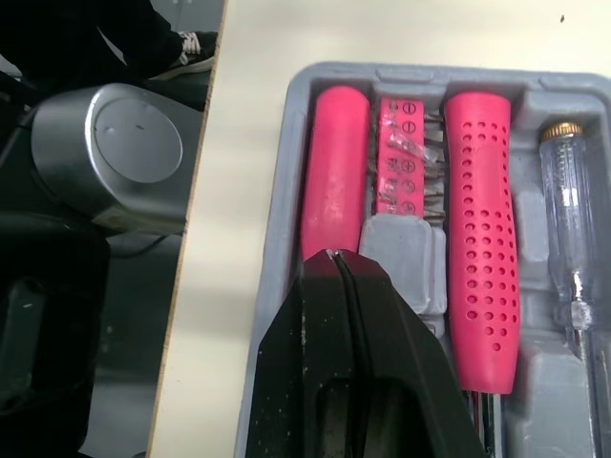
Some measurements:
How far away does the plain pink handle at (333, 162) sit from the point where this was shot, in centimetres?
That's 12.3 centimetres.
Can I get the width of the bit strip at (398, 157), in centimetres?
It's about 1.6 centimetres across.
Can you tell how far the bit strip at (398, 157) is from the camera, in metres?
0.125 metres, roughly.
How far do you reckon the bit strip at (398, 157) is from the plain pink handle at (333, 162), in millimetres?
It's about 22 millimetres.
